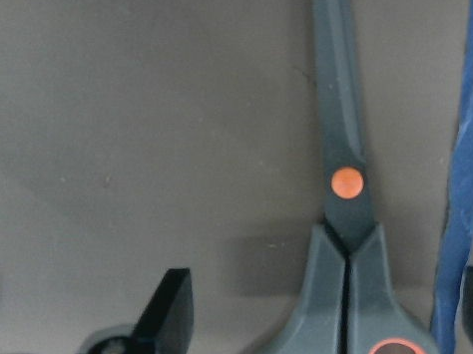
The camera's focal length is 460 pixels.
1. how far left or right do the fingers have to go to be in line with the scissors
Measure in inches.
0.3 right
